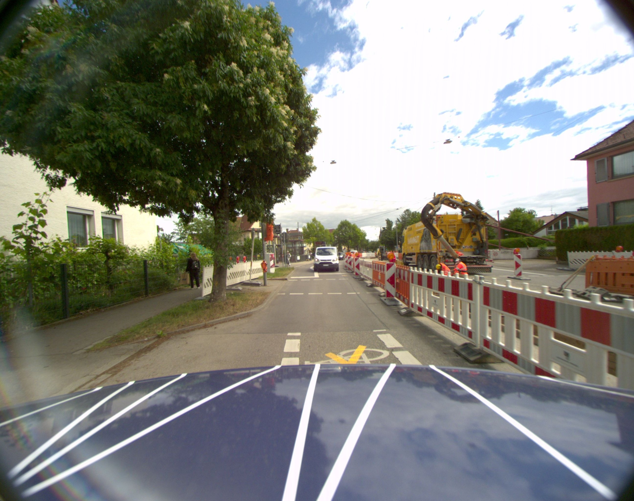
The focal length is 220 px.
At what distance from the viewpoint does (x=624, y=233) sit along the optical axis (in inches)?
469

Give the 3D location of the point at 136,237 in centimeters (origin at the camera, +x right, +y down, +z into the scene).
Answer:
(-922, -79, 1129)

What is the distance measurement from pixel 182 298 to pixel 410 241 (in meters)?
17.7

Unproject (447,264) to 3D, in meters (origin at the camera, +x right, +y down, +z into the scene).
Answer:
(7.28, 0.65, 12.50)

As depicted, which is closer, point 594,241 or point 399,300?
point 399,300

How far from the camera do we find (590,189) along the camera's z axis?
14.8 meters

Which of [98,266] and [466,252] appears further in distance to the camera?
[466,252]

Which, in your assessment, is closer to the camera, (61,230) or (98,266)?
(61,230)

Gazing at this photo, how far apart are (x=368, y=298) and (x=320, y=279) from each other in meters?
5.33

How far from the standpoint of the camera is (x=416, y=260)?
1783 cm

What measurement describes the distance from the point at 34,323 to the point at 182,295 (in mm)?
4144

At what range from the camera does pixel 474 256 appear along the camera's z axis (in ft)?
43.0

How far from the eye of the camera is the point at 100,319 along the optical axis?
5788 millimetres

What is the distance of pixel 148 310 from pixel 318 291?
5998 mm

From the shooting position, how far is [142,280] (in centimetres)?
838

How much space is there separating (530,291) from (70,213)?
18.2 m

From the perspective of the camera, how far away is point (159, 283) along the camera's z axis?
9166 millimetres

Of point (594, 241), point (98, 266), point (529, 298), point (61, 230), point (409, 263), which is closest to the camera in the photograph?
point (529, 298)

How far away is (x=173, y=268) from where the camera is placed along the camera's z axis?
1147 cm

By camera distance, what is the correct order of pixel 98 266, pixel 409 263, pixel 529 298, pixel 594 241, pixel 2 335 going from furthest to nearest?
pixel 409 263
pixel 594 241
pixel 98 266
pixel 529 298
pixel 2 335

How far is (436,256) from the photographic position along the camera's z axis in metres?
13.8

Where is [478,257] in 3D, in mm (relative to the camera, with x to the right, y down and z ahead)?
(9187, 267, 12802)

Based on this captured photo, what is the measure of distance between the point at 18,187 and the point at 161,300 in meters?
5.49
